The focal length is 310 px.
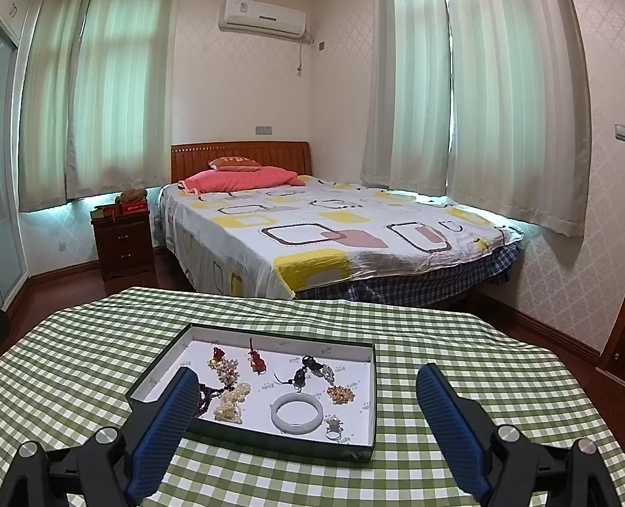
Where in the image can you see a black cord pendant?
(299, 376)

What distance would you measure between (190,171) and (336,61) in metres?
1.686

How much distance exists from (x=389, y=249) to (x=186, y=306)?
63.3cm

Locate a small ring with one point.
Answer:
(332, 428)

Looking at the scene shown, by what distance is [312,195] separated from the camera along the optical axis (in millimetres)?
1942

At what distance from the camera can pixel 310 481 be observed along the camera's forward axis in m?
0.277

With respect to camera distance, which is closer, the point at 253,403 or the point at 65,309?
the point at 253,403

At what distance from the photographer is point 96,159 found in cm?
197.3

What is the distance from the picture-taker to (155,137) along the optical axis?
2204mm

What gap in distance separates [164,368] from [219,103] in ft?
8.920

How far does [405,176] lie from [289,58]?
1866 millimetres

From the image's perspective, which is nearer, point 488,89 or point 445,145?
point 488,89

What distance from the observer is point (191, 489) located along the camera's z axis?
0.820 ft

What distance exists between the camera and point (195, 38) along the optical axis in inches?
86.89

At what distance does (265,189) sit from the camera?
2322mm

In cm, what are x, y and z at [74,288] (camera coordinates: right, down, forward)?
(-182.3, 21.3, 187.5)

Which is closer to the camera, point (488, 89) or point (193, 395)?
point (193, 395)

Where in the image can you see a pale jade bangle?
[296, 412]

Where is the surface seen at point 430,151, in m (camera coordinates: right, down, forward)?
(0.751, -0.673, 1.836)

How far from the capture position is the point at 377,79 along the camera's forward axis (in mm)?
2033
